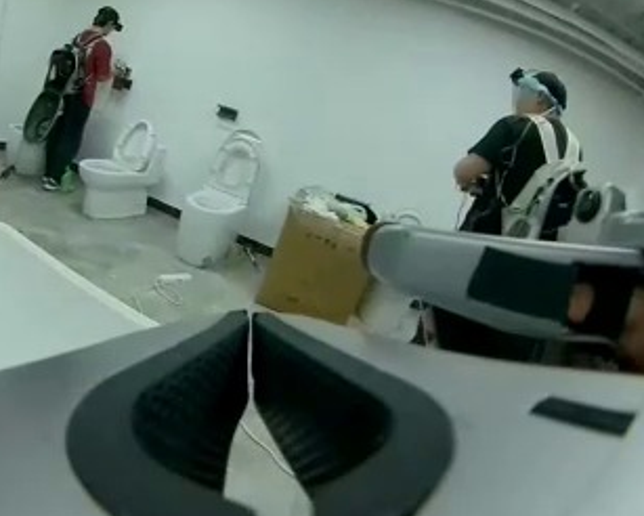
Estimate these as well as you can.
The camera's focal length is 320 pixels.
### checking depth order, the surface at 481,200 or the surface at 158,301 nearer the camera?
The surface at 481,200.

### quick q: the surface at 298,183 under 4m from the cam?
Yes.

### Please tell me the depth of the surface at 294,118 as seen from the camera.
~2.4m.

